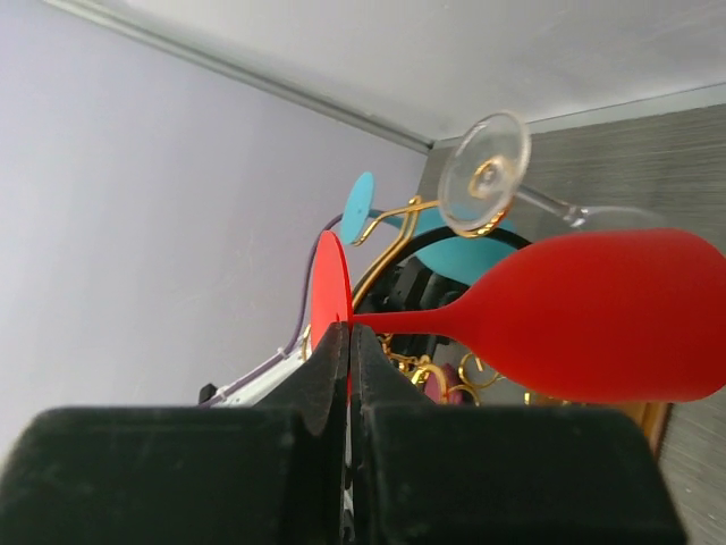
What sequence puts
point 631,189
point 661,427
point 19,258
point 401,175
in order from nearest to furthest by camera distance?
point 661,427, point 631,189, point 19,258, point 401,175

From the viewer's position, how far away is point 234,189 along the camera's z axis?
0.880 meters

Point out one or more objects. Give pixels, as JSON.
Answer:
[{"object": "clear wine glass", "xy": [487, 176]}]

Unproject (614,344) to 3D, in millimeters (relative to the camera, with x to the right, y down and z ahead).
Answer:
(86, 22, 147)

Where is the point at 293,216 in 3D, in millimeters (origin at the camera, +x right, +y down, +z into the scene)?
(-132, -127, 926)

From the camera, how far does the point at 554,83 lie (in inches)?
20.57

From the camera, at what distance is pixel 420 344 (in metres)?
0.550

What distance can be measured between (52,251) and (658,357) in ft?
3.055

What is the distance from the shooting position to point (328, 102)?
881 mm

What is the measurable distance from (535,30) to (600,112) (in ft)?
0.525

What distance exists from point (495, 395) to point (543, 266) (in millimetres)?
458

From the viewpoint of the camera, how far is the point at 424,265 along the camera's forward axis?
506 mm

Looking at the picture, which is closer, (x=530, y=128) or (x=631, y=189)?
(x=631, y=189)

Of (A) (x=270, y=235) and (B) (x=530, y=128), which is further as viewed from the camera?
(A) (x=270, y=235)

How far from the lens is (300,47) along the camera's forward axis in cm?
66.7

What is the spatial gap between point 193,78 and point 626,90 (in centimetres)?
70.5

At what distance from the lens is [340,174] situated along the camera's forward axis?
937 millimetres

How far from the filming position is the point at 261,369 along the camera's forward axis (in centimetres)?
56.2
